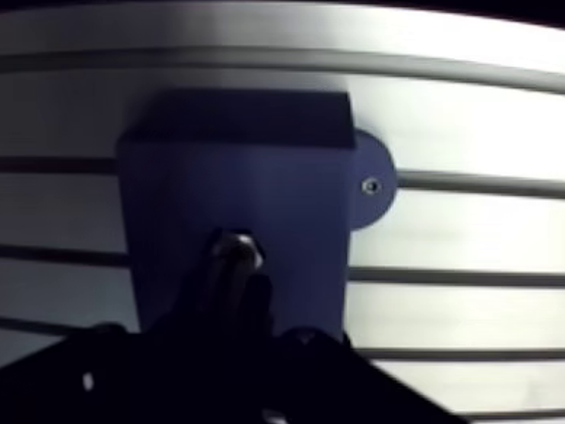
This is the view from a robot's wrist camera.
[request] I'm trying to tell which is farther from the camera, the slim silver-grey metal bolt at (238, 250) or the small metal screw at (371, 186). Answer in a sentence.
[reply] Of the two, the slim silver-grey metal bolt at (238, 250) and the small metal screw at (371, 186), the farther is the small metal screw.
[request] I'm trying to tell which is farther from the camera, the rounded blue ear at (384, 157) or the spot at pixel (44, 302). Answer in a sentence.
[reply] Of the two, the rounded blue ear at (384, 157) and the spot at pixel (44, 302), the farther is the spot at pixel (44, 302).
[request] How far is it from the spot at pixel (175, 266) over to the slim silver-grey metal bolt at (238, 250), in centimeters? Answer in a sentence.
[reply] Taking depth into account, the spot at pixel (175, 266) and the slim silver-grey metal bolt at (238, 250) are 2.5 centimeters apart.
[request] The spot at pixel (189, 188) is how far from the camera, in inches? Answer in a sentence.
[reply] The spot at pixel (189, 188) lies at roughly 6.7 inches from the camera.
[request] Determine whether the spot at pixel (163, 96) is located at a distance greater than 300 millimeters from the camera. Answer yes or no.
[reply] No
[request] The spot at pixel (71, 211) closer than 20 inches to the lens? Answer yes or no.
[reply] Yes
